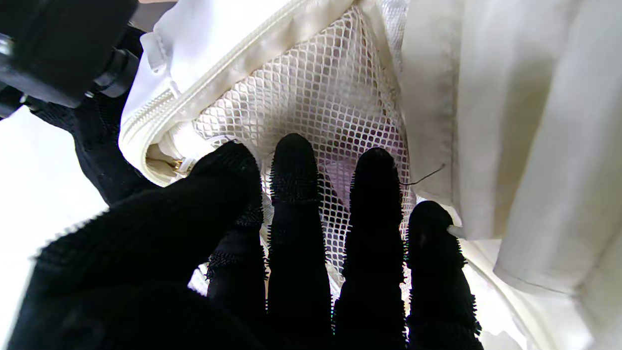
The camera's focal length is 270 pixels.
Pixel (88, 55) appears at a camera distance of 7.8 centimetres.
Pixel (88, 55) and pixel (48, 50) are 0.9 centimetres apart.
Pixel (73, 44) is at a depth of 7.5 centimetres.
Out of pixel (114, 157) and pixel (28, 22), the one further from the camera is pixel (114, 157).
Between pixel (8, 224) and pixel (48, 50), the nearer to the camera turns out to be pixel (48, 50).
The scene depth at pixel (89, 86) is 8.0 centimetres.
